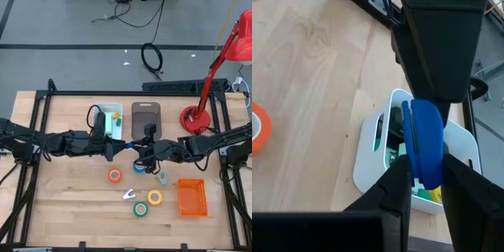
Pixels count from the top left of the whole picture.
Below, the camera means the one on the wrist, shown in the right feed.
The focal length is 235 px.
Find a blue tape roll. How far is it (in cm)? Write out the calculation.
Position in the image: (425, 145)
Opposite edges: (420, 100), (428, 189)
Span in the image = sqrt((428 - 420)**2 + (189 - 100)**2) = 89 px
Actual span ~ 3.9 cm
Distance from the camera = focal length * actual span / span in the image = 235 * 3.9 / 89 = 10.3 cm
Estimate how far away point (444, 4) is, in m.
0.089
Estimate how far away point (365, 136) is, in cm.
33.0
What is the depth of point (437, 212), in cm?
36.7
